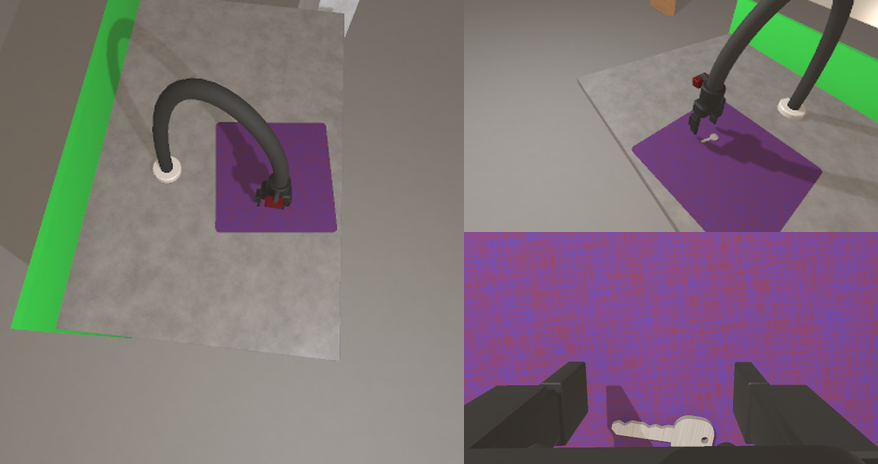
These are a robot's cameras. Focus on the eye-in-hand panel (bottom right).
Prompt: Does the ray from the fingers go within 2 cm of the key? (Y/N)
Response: N

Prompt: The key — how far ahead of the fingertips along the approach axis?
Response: Roughly 1.9 cm.

